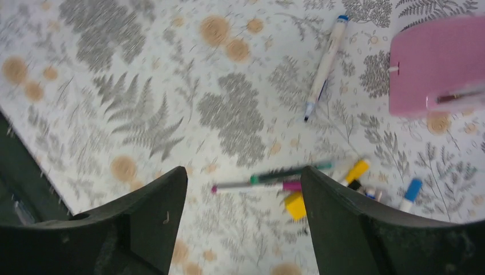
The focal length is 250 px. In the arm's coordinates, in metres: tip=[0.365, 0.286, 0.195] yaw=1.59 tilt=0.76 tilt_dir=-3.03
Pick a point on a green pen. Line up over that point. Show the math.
Green pen: pixel (258, 179)
Where the gripper would land: (257, 137)
Error right in the image ≈ 0.002 m
Error up in the image ≈ -0.058 m
Image right, in the arm's axes = (cos(yaw), sin(yaw)) = (cos(1.59), sin(1.59)) = (-0.019, 1.000)
Image up, in the arm's axes = (-sin(yaw), cos(yaw)) = (-1.000, -0.019)
Move = error right × image right + error up × image up = 0.002 × (-0.019, 1.000) + (-0.058) × (-1.000, -0.019) = (0.058, 0.003) m
New position = tip + move = (0.365, 0.286) + (0.058, 0.003) = (0.423, 0.289) m
Length of the move = √(0.058² + 0.003²) = 0.058 m
Lined up before the move (within 0.02 m)? 0.058 ≥ 0.02, so no
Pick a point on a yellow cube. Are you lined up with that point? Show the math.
Yellow cube: pixel (293, 200)
Where the gripper would land: (257, 137)
Error right in the image ≈ 0.049 m
Error up in the image ≈ -0.082 m
Image right, in the arm's axes = (cos(yaw), sin(yaw)) = (cos(1.59), sin(1.59)) = (-0.019, 1.000)
Image up, in the arm's axes = (-sin(yaw), cos(yaw)) = (-1.000, -0.019)
Move = error right × image right + error up × image up = 0.049 × (-0.019, 1.000) + (-0.082) × (-1.000, -0.019) = (0.081, 0.051) m
New position = tip + move = (0.365, 0.286) + (0.081, 0.051) = (0.446, 0.337) m
Length of the move = √(0.081² + 0.051²) = 0.096 m
Lined up (within 0.02 m)? 0.096 ≥ 0.02, so no
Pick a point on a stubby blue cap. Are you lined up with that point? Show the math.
Stubby blue cap: pixel (416, 183)
Where the gripper would land: (257, 137)
Error right in the image ≈ 0.214 m
Error up in the image ≈ -0.060 m
Image right, in the arm's axes = (cos(yaw), sin(yaw)) = (cos(1.59), sin(1.59)) = (-0.019, 1.000)
Image up, in the arm's axes = (-sin(yaw), cos(yaw)) = (-1.000, -0.019)
Move = error right × image right + error up × image up = 0.214 × (-0.019, 1.000) + (-0.060) × (-1.000, -0.019) = (0.056, 0.215) m
New position = tip + move = (0.365, 0.286) + (0.056, 0.215) = (0.421, 0.501) m
Length of the move = √(0.056² + 0.215²) = 0.222 m
Lined up (within 0.02 m)? 0.222 ≥ 0.02, so no
